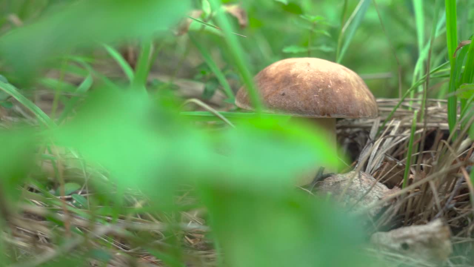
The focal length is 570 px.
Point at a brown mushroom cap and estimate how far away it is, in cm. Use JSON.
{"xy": [311, 90], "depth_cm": 42.0}
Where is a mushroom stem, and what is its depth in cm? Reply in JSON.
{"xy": [330, 142], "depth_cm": 46.0}
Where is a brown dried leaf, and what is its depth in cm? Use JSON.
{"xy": [356, 190], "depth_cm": 38.3}
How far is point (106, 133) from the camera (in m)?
0.24
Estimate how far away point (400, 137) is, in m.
0.47
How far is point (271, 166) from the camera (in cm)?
24.5
